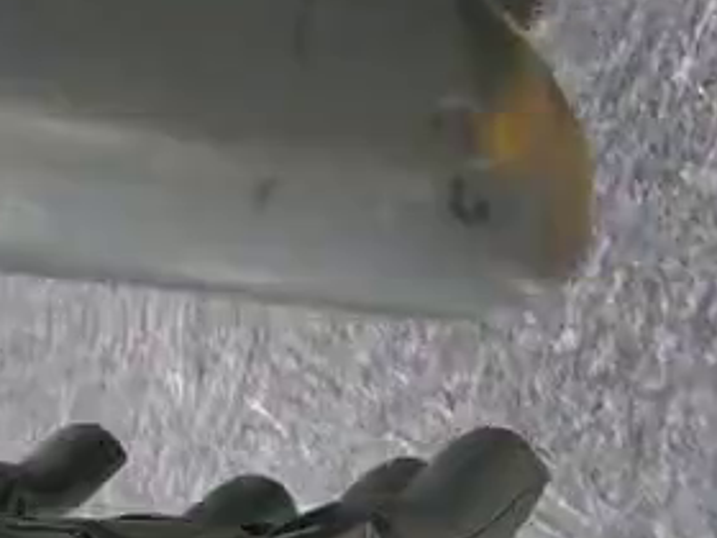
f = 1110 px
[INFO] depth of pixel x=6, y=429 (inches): 43.1
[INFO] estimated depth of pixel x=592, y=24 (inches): 25.6
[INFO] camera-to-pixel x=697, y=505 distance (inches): 24.5
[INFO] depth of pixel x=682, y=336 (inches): 24.6
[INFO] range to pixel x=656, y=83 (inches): 24.7
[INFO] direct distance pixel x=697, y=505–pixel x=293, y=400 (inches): 12.2
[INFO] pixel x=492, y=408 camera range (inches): 27.9
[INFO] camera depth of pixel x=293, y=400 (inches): 32.3
